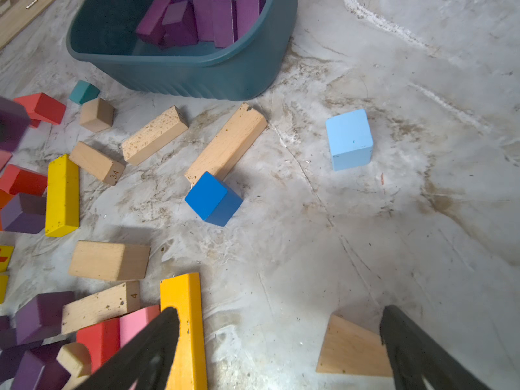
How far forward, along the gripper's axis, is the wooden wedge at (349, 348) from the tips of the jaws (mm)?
Around 13 millimetres.
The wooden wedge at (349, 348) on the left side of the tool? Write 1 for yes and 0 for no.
0
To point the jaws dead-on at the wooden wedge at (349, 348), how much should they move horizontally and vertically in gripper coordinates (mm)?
38 millimetres right, then 41 millimetres down.
